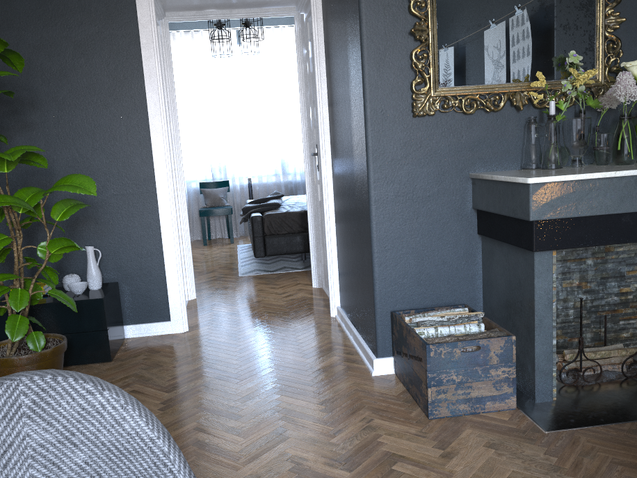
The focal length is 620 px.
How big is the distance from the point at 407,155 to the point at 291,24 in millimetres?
6172

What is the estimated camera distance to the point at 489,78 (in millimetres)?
2973

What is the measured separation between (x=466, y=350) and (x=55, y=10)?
3.10 meters

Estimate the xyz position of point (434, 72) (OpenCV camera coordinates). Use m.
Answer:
(0.54, -0.78, 2.92)

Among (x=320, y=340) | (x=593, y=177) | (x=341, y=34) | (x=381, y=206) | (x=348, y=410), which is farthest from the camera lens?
(x=320, y=340)

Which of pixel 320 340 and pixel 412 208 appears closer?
pixel 412 208

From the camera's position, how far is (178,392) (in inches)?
119

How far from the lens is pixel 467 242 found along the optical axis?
122 inches

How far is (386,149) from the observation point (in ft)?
9.75

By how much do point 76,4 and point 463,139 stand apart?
247 centimetres

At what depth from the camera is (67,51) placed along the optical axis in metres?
3.77

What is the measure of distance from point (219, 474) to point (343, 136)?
2.03 m

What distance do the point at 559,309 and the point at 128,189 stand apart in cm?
265

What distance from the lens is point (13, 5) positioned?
3697 millimetres

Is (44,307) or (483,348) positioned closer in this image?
(483,348)

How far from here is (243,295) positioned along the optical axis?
16.5ft

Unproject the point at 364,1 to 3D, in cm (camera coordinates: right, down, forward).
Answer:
(21, -109, 286)

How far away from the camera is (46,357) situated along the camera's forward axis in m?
2.83

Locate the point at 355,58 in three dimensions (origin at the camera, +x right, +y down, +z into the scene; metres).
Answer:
(0.18, -0.88, 3.04)

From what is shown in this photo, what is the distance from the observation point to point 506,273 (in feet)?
9.31

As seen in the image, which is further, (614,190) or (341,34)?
(341,34)

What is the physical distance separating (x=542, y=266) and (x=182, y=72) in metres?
6.71

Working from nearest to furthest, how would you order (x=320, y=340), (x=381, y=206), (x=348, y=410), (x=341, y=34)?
(x=348, y=410) < (x=381, y=206) < (x=341, y=34) < (x=320, y=340)
